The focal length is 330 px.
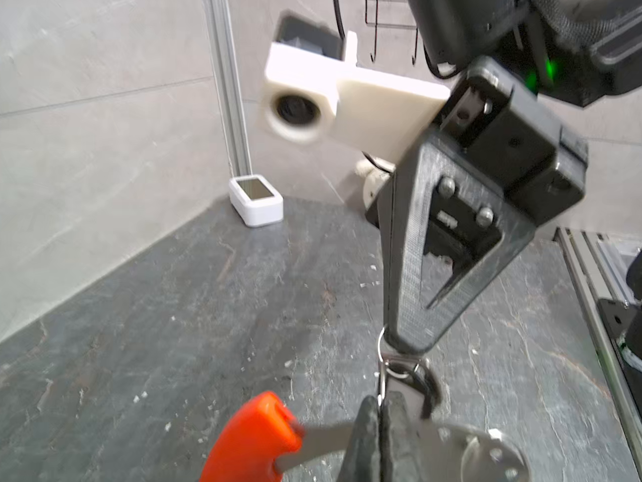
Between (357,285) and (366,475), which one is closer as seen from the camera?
(366,475)

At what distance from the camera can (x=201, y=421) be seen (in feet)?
1.21

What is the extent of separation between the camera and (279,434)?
12.5 centimetres

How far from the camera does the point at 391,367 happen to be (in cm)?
11.9

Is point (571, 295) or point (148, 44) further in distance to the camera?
point (148, 44)

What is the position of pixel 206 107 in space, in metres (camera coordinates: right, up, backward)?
(-0.227, 0.260, -0.745)

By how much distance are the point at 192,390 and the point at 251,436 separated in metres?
0.30

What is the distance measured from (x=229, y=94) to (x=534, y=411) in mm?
768

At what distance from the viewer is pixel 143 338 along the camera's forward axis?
467 millimetres

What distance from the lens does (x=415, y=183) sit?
0.13 meters

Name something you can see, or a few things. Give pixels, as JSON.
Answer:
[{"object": "keyring", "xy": [406, 371]}]

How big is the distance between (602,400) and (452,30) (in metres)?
0.39

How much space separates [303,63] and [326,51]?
0.049 feet

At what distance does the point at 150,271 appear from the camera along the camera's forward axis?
584 millimetres

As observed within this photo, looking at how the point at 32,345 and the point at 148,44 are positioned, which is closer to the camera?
the point at 32,345

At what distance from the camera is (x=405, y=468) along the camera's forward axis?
0.218ft

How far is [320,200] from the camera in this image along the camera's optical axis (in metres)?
0.83

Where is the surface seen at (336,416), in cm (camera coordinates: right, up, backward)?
(1.9, -16.7, -35.2)
